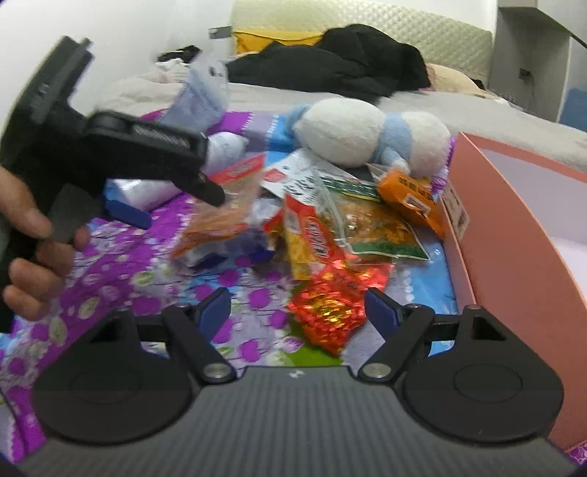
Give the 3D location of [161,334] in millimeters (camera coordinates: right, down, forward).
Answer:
(-46, 36, 79)

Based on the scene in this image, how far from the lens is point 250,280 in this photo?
245 mm

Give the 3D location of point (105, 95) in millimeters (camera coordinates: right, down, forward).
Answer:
(-595, -410, 615)

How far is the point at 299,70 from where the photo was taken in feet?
2.016

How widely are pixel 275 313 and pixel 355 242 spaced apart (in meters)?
0.094

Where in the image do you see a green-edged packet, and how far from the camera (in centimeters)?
(371, 228), 25.8 centimeters

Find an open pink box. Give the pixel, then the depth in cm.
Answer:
(514,235), 14.2 cm

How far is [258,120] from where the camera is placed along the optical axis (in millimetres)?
460

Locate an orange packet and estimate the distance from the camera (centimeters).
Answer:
(410, 198), 27.4 centimeters

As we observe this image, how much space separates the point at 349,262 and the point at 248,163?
19.0 centimetres

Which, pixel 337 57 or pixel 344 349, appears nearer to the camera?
pixel 344 349

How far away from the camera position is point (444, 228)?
10.75 inches

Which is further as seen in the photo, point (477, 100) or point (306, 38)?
point (306, 38)

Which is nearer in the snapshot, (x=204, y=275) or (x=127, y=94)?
(x=204, y=275)

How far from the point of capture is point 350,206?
278mm

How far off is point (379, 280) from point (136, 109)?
68.6cm

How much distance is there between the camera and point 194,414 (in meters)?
0.041

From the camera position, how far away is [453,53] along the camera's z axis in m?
1.338

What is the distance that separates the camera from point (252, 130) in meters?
0.441

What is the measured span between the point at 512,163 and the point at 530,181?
4.4 cm

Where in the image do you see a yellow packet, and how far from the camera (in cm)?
[308, 239], 25.0 cm

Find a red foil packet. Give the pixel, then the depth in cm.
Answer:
(334, 293), 20.2 cm
